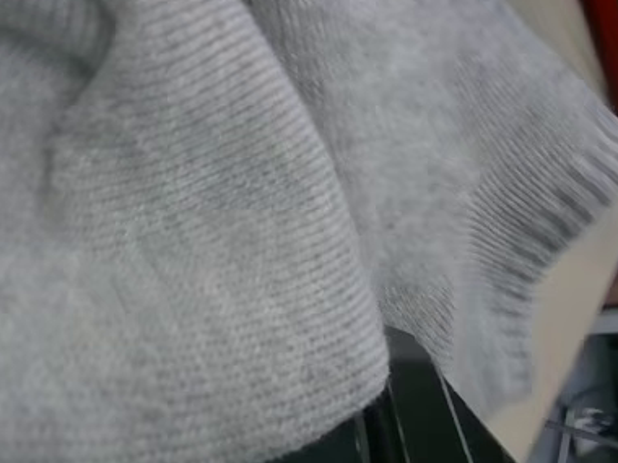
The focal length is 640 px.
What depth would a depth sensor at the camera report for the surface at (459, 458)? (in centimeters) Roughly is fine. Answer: 6
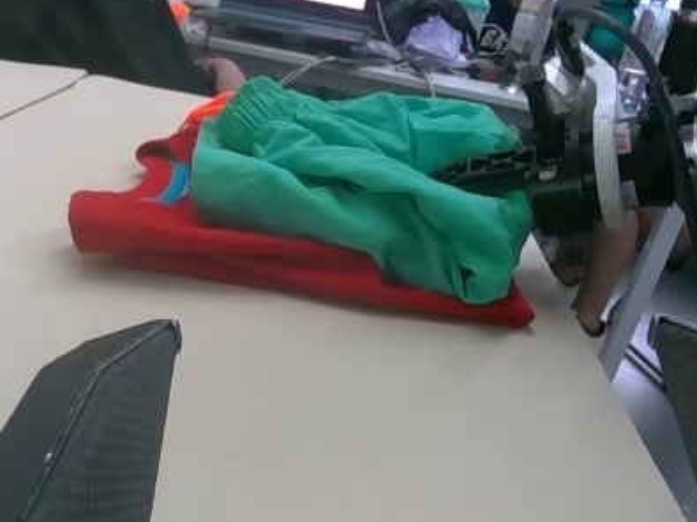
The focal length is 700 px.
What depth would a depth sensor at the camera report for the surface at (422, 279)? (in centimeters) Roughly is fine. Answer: 35
